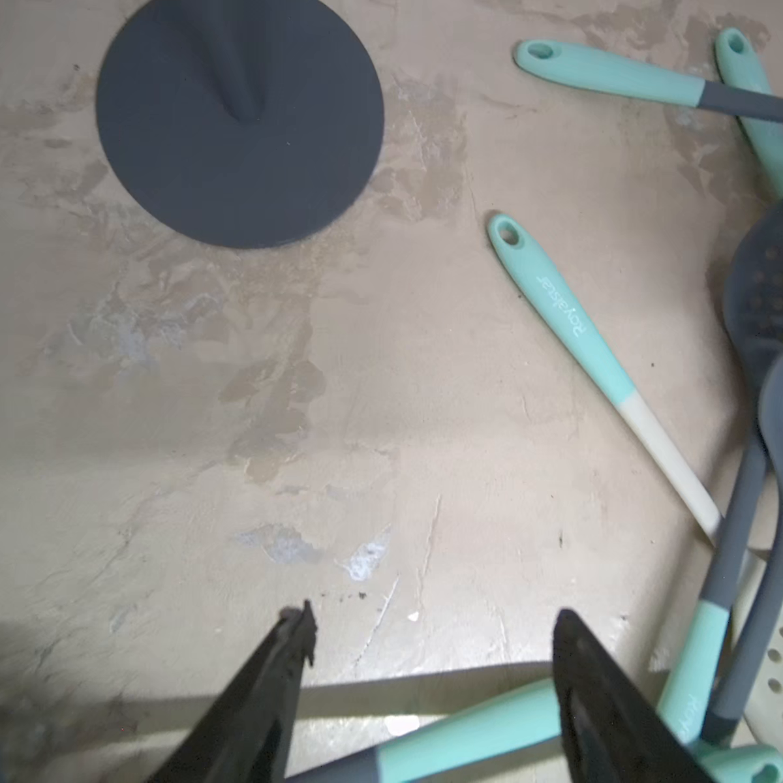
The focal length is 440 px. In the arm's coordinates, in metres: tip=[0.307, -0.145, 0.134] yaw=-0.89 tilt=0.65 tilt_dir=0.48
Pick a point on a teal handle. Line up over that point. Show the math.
Teal handle: pixel (471, 732)
Where the gripper would land: (396, 537)
Error right in the image ≈ 0.033 m
Error up in the image ≈ -0.073 m
Image right, in the arm's axes = (cos(yaw), sin(yaw)) = (cos(-0.89), sin(-0.89)) = (0.629, -0.777)
Image up, in the arm's axes = (-sin(yaw), cos(yaw)) = (0.777, 0.629)
Move = error right × image right + error up × image up = 0.033 × (0.629, -0.777) + (-0.073) × (0.777, 0.629) = (-0.036, -0.072) m
Goal = tip + move = (0.307, -0.145) + (-0.036, -0.072) = (0.271, -0.217) m
Length of the move = √((-0.036)² + (-0.072)²) = 0.080 m
Already lined up (within 0.02 m)? 0.080 ≥ 0.02, so no
